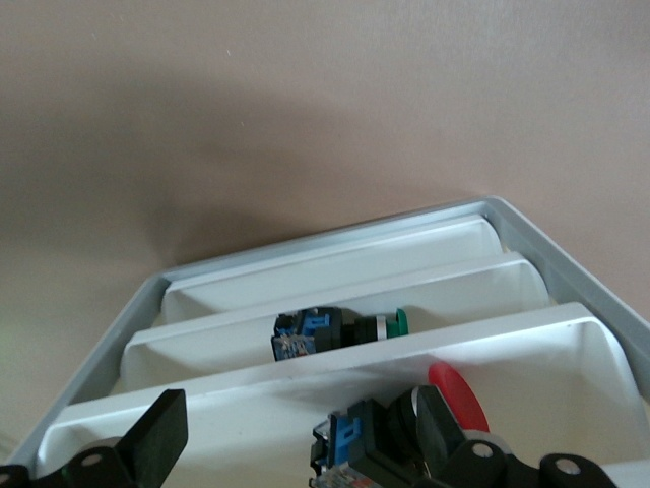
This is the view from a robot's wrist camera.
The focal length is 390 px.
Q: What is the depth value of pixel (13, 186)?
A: About 30.0 cm from the camera.
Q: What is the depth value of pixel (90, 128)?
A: About 27.8 cm from the camera.
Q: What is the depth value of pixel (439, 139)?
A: About 27.9 cm from the camera.
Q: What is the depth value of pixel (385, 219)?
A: About 30.8 cm from the camera.
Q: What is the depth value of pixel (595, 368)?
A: About 15.9 cm from the camera.
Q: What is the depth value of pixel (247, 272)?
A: About 30.4 cm from the camera.
